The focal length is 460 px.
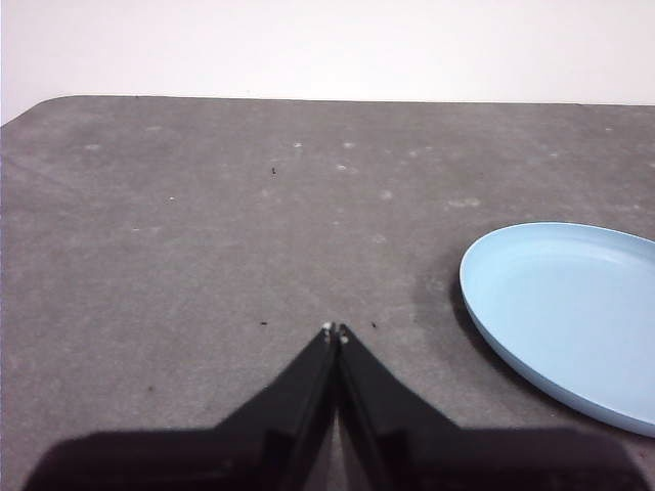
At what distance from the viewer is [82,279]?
339 mm

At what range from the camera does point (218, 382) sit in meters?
0.27

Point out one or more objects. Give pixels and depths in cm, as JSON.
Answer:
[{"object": "plate", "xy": [572, 311], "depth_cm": 32.8}]

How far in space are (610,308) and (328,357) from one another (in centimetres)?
29.9

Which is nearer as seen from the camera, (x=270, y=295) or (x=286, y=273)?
(x=270, y=295)

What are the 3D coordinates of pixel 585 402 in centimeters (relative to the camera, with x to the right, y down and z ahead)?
(12.5, 7.8, 23.4)

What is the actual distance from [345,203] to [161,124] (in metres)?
0.32

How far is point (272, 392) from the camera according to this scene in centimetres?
9.2

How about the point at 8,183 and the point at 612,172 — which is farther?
the point at 612,172

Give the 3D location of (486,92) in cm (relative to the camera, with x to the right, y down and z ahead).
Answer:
(25.0, -25.5, 77.2)

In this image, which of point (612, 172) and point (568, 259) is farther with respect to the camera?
point (612, 172)

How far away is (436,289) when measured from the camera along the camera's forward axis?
349mm

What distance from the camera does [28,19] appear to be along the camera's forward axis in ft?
2.14

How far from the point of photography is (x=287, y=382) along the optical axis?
0.315 feet

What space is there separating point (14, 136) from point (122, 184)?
0.706ft

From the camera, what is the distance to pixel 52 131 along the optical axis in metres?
0.59

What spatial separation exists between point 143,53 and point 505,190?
55.3 centimetres

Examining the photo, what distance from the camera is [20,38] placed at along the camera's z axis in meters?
0.67
